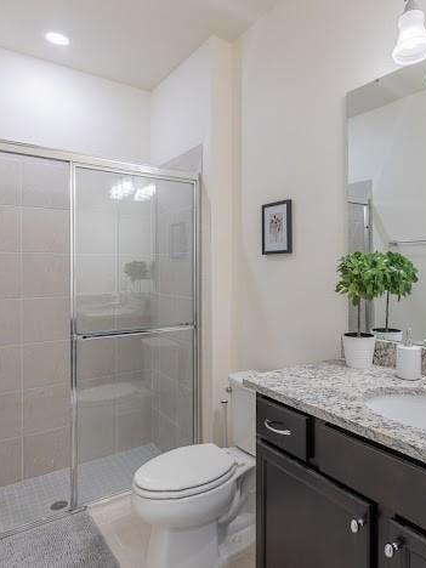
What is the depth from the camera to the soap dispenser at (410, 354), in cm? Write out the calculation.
Edge pixels: (409, 327), (409, 380)
Real span across the view ≈ 18.7 cm
Apparent span = 380 − 327 = 53 px
Focal length ≈ 410 px
Depth = focal length × real span ÷ apparent span = 410 × 18.7 ÷ 53 = 144.7 cm
